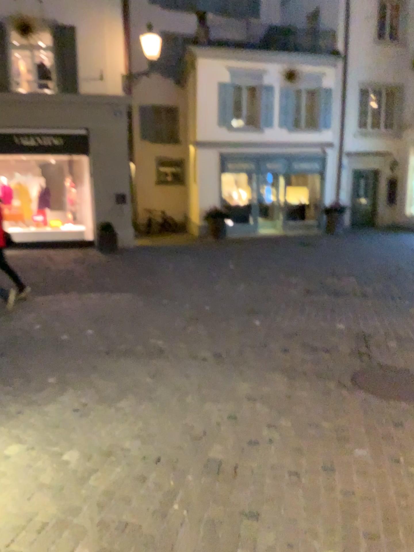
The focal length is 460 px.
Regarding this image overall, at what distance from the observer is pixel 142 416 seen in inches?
138

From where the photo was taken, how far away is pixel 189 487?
8.64 ft

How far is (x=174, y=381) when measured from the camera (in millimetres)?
4156

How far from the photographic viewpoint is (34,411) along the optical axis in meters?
3.65

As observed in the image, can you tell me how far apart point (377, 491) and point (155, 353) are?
275 centimetres

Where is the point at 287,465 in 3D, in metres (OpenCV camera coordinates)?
(0.50, 1.20, 2.85)

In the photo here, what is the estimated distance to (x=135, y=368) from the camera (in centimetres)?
448

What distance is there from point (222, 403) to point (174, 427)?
1.75 feet

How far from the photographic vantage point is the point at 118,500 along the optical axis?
2.53 m

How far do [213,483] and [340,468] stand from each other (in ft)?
2.65

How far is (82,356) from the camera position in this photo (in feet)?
15.9

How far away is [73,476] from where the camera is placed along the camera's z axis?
9.14ft

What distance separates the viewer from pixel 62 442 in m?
3.18

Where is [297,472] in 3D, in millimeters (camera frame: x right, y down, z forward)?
(550, 1217, 2789)

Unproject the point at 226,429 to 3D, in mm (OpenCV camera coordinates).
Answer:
(144, 1131, 3293)
